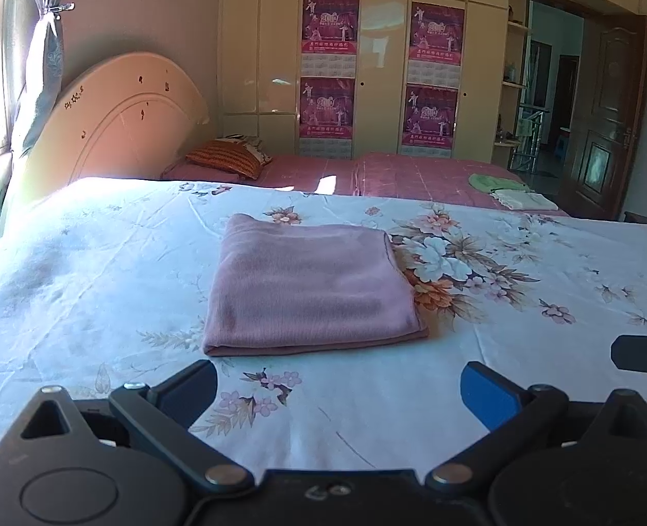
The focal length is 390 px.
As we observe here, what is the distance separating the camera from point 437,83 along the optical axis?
8.059 ft

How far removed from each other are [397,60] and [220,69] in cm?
125.7

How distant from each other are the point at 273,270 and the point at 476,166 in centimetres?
198.2

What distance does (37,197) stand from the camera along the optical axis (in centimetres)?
90.4

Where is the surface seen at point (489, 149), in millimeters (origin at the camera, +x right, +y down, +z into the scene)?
(1265, -884, 2666)

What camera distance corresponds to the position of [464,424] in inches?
12.36

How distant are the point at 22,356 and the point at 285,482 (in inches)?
18.09

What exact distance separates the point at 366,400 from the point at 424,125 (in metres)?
2.628

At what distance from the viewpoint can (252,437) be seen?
30.2cm

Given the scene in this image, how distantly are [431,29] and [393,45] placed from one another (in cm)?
30.4

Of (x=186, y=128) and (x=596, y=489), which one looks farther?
(x=186, y=128)

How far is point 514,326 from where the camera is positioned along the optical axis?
43.6 cm

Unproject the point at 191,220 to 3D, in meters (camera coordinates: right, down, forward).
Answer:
(-0.242, -0.079, 0.675)

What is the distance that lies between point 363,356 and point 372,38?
8.382 ft

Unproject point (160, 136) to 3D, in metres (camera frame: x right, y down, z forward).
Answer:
(-0.793, -0.615, 1.675)

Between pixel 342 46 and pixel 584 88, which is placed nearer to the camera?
pixel 342 46

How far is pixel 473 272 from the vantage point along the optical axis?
553 mm

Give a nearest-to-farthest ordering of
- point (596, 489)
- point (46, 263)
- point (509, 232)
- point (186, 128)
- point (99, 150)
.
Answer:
point (596, 489) < point (46, 263) < point (509, 232) < point (99, 150) < point (186, 128)

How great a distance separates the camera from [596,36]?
238.0cm

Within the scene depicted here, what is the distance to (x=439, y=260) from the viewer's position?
1.918 feet

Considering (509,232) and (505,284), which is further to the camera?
(509,232)

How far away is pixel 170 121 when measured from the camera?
5.778 feet

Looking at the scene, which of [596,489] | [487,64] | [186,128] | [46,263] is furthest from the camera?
[487,64]
